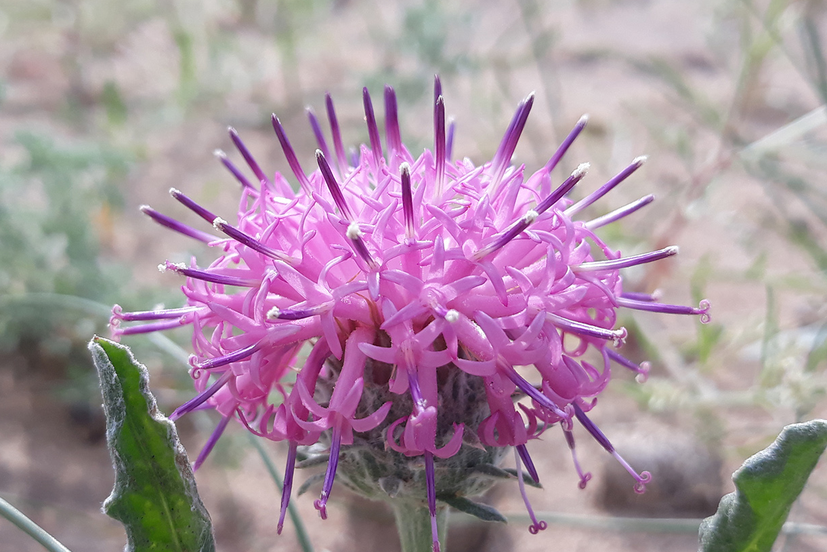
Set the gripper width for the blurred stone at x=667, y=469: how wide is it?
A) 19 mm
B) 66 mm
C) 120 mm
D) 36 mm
A) 19 mm
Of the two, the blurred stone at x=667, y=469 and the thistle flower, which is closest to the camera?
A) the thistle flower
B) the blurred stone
A) the thistle flower
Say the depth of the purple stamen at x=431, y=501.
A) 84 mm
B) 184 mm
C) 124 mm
A) 84 mm
